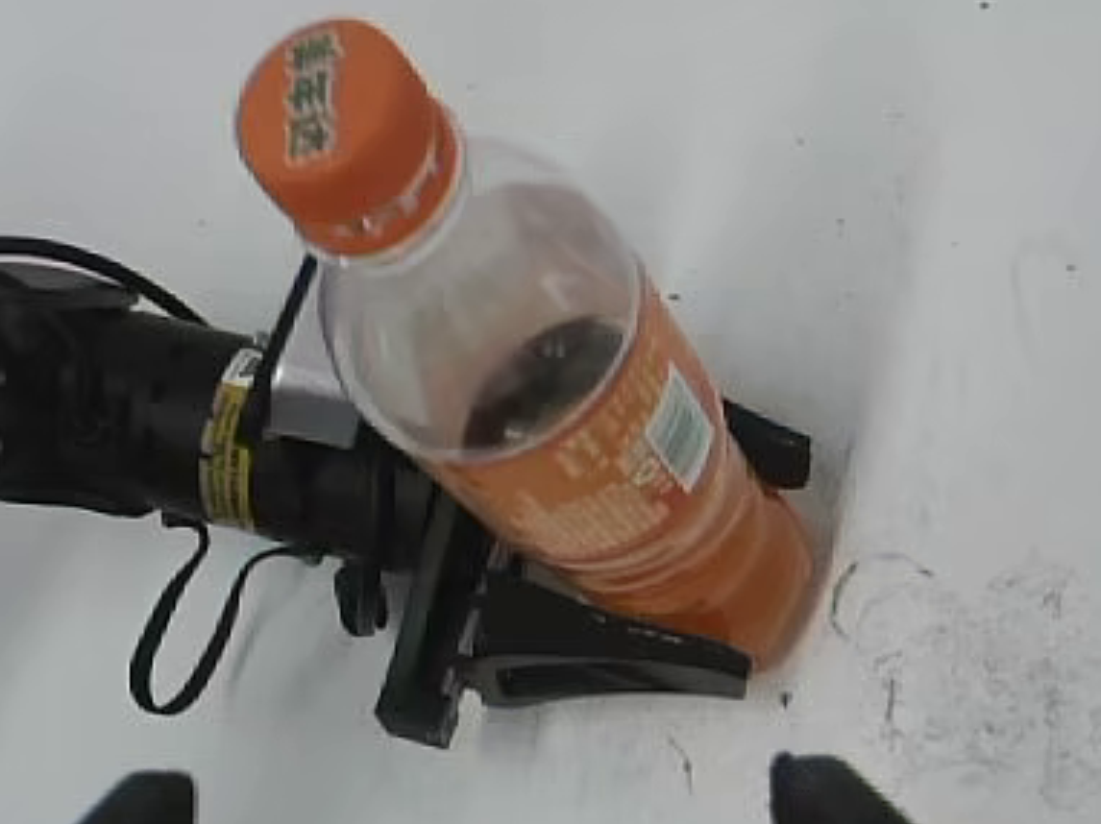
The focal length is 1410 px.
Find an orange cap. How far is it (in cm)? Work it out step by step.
Pixel: (347, 136)
Edges: (277, 45), (415, 229)
Apparent span = √((415 − 277)² + (229 − 45)²) = 230 px
Physical span ≈ 3.4 cm
Distance from the camera = focal length × physical span ÷ apparent span = 1410 × 3.4 ÷ 230 = 20.8 cm
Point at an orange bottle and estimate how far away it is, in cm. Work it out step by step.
Pixel: (505, 344)
Edges: (424, 467), (622, 241)
Apparent span = √((622 − 424)² + (467 − 241)²) = 300 px
Physical span ≈ 5.5 cm
Distance from the camera = focal length × physical span ÷ apparent span = 1410 × 5.5 ÷ 300 = 25.9 cm
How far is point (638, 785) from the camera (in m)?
0.407
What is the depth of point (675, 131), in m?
0.471
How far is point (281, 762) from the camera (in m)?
0.457
